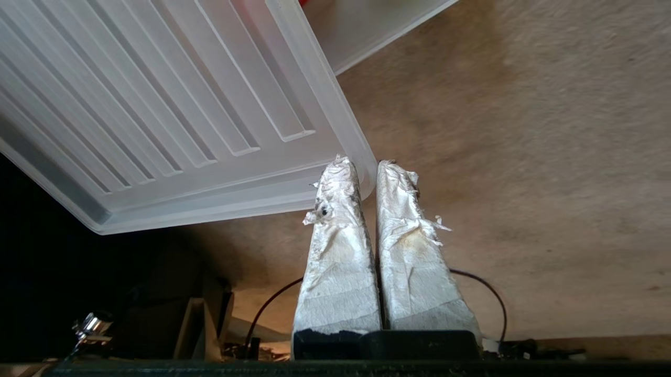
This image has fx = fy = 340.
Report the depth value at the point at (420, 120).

about 31.4 cm

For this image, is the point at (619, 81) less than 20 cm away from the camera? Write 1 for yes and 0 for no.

0

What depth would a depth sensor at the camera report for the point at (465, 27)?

about 23.9 cm

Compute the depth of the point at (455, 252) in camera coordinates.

about 54.7 cm

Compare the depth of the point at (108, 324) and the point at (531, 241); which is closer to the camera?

the point at (108, 324)

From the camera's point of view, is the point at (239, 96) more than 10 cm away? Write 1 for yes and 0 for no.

1

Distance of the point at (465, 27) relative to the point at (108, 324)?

about 42.0 cm

